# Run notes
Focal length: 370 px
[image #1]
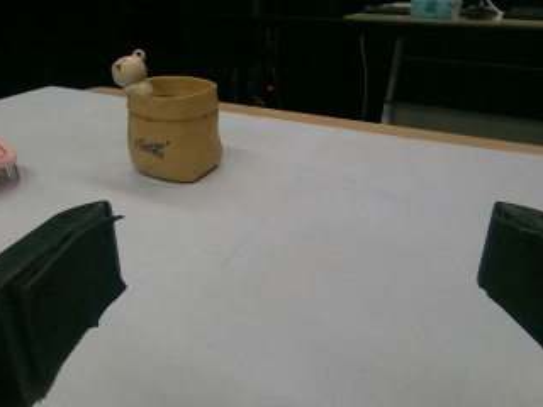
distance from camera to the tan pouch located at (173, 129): 29.9 centimetres.
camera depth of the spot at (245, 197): 30.7 centimetres.
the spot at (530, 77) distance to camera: 143.6 centimetres.
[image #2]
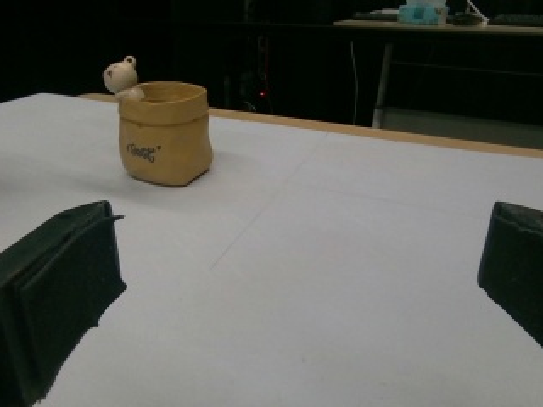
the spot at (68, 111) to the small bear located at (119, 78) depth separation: 23.3 centimetres.
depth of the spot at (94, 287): 7.5 centimetres.
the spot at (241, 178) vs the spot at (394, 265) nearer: The spot at (394, 265).
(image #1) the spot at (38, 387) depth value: 6.0 centimetres.
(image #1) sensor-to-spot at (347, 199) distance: 30.7 centimetres.
